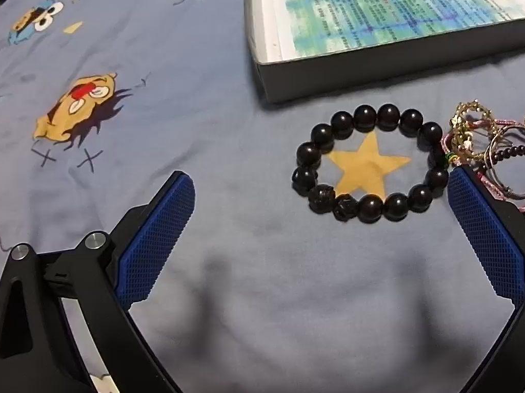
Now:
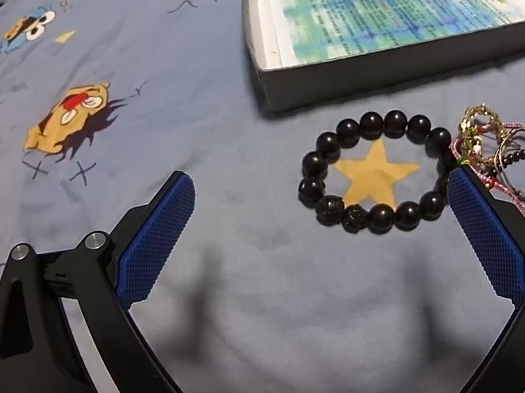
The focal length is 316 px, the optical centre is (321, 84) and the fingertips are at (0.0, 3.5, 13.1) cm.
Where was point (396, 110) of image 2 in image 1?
[389, 103]
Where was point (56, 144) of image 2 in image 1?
[64, 132]
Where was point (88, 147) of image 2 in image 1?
[95, 135]
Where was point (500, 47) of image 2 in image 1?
[498, 44]
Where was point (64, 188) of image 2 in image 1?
[72, 175]
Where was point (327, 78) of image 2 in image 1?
[325, 71]
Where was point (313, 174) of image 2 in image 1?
[307, 164]
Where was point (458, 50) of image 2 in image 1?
[455, 46]
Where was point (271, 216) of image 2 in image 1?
[267, 205]
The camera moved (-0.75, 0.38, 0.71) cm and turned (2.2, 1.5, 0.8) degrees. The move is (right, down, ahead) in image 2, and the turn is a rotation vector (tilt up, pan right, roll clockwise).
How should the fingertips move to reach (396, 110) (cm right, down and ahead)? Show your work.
Match in image 1: (389, 103)
Lens distortion: small
Without the rotation = (389, 103) rotated by (-2.2, -1.5, -0.8) degrees = (381, 114)
Disparity in x = 381 - 396 = -15 px
Pixels from centre = 381 - 321 = 60 px
Depth = (focal length * move right - pixels from centre * move ahead) / disparity = (316 * (-0.75) - 60 * 0.71) / (-15) = (-237 - 42.6) / (-15) = -279.6 / (-15) = 18.6 cm
Right of the camera = (x - centre x) * depth / focal length = (396 - 321) * 18.6 / 316 = 4.4 cm
Down from the camera = (y - centre y) * depth / focal length = (110 - 84) * 18.6 / 316 = 1.5 cm
Offset = (right, down, depth) - fingertips = (4.4, 1.5, 18.6) - (0.0, 3.5, 13.1) = (4.4, -2.0, 5.5) cm
If I closed now, would that point be between the fingertips? no
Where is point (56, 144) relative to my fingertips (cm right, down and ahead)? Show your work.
Match in image 1: (64, 132)
Lens distortion: too large to triangulate
Depth by eye: about 18.4 cm
Right of the camera: about -21.4 cm
Down from the camera: about 4.8 cm
Offset = (right, down, depth) - fingertips = (-21.4, 4.8, 18.4) - (0.0, 3.5, 13.1) = (-21.4, 1.3, 5.3) cm
If I closed now, would that point be between the fingertips? no
